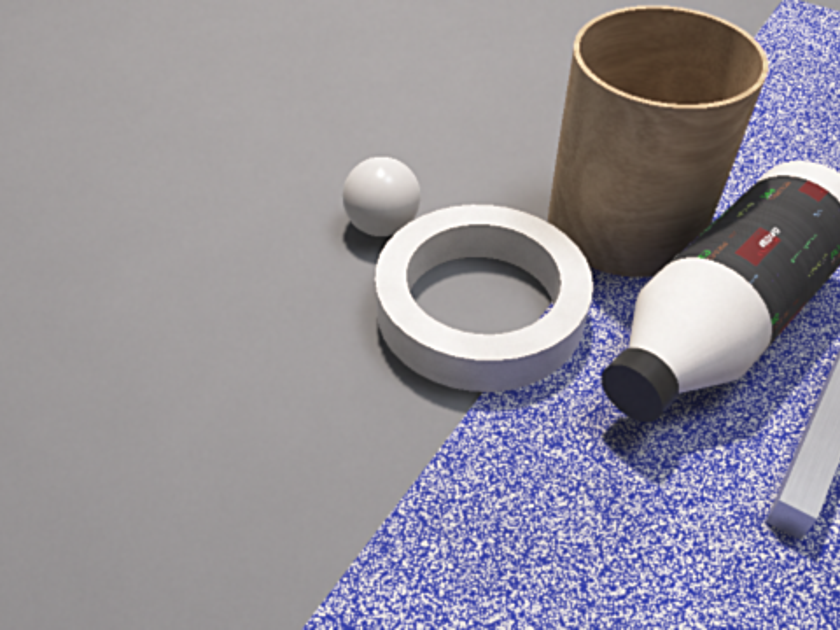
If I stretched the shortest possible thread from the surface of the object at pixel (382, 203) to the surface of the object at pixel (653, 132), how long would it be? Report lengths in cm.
7.2
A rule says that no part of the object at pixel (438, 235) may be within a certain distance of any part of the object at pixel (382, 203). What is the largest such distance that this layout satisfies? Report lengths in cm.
0.9
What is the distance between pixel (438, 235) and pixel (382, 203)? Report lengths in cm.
3.4
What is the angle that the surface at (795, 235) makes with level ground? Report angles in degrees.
22
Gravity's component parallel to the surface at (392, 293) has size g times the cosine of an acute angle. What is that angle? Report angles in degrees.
90
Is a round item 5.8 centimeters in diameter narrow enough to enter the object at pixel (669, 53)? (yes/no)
Yes.
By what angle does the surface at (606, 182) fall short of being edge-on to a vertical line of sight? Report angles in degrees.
1
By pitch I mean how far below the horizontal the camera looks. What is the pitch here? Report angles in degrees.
48
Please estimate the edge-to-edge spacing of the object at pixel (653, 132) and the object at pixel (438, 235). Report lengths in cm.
1.1
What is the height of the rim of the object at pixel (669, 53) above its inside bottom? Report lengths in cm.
9.8
